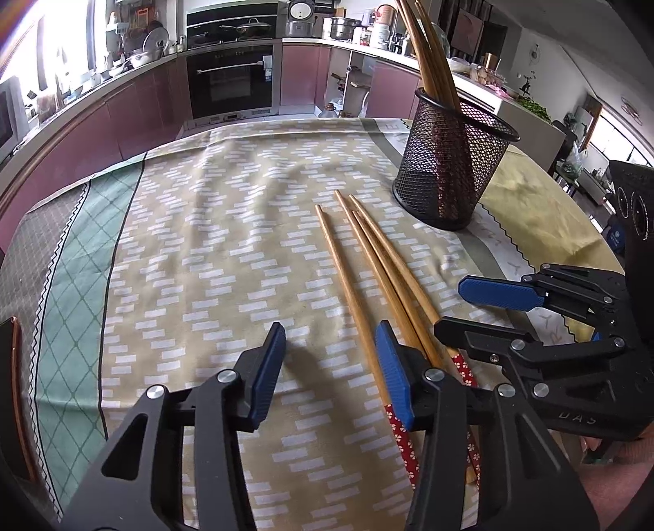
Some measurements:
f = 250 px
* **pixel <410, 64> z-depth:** 30.4 inches
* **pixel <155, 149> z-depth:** 8.7 inches
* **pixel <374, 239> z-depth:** 7.0 inches
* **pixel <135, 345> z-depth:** 4.3 inches
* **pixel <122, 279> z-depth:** 5.2 inches
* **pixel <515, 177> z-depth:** 11.8 inches
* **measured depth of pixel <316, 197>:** 7.9 inches
